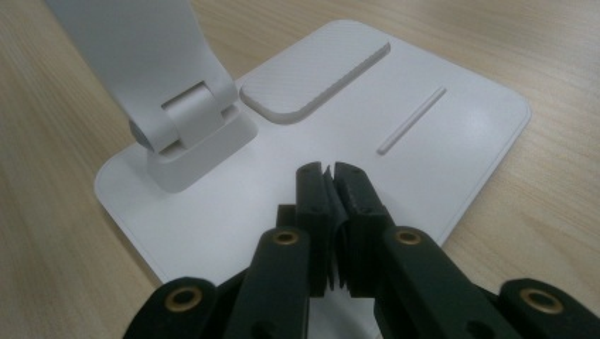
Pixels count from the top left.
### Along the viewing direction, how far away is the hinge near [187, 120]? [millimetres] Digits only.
109

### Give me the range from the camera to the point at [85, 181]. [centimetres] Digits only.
14.6

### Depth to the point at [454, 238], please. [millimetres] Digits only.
120

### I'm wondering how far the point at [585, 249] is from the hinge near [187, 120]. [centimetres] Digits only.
15.4

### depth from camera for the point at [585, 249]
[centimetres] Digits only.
11.5

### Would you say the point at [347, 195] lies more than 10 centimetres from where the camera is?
No.

